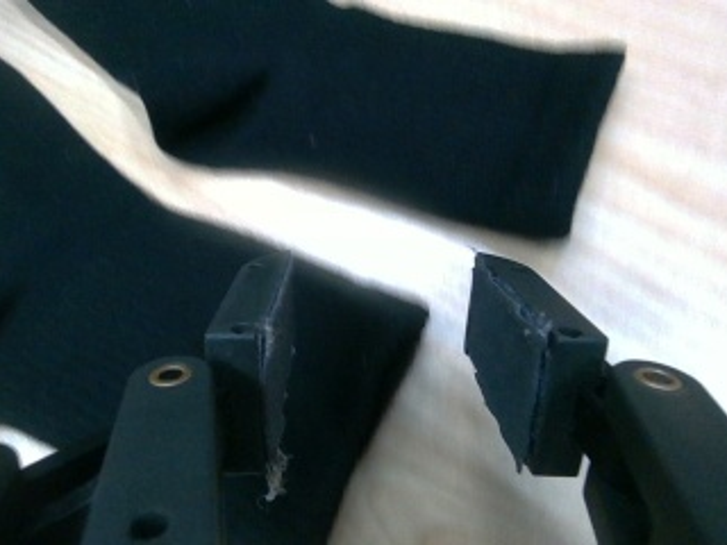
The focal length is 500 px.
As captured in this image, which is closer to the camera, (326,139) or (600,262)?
(600,262)

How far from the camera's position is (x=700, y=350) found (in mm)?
126

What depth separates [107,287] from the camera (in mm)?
134

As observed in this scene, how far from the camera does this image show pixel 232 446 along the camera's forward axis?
73 millimetres

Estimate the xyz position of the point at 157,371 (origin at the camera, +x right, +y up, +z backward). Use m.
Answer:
(-0.029, -0.014, -0.069)

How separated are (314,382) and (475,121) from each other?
10.0 centimetres

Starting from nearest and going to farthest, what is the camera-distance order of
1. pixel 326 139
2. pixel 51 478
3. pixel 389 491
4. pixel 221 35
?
pixel 51 478, pixel 389 491, pixel 326 139, pixel 221 35

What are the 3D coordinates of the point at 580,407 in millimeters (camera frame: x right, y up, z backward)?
(31, -20, -73)

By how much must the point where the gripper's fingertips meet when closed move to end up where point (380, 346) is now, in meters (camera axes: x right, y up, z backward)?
(0.002, -0.010, -0.001)

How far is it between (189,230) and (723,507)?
0.440ft

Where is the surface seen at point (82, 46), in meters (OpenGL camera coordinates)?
(-0.113, 0.091, -0.190)

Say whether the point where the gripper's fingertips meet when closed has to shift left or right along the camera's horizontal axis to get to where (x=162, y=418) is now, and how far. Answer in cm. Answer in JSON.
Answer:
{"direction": "left", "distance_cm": 2.7}

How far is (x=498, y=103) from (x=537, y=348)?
0.111 meters

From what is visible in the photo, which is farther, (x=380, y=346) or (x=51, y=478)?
(x=380, y=346)

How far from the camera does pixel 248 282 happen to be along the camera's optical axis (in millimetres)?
89

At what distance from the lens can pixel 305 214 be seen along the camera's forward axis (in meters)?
0.150

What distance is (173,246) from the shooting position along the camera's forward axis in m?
0.140

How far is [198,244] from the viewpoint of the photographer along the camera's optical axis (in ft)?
0.461

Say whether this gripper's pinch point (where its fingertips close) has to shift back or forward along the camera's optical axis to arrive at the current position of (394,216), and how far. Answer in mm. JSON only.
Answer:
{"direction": "forward", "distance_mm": 35}

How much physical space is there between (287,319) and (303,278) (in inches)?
1.75

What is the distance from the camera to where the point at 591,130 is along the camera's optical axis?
15.5 cm

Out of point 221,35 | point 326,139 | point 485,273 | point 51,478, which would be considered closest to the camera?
point 51,478

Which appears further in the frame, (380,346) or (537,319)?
(380,346)

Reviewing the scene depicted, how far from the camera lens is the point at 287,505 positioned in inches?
3.78

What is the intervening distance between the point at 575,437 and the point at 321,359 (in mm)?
57

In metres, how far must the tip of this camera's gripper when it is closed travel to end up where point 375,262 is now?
0.030
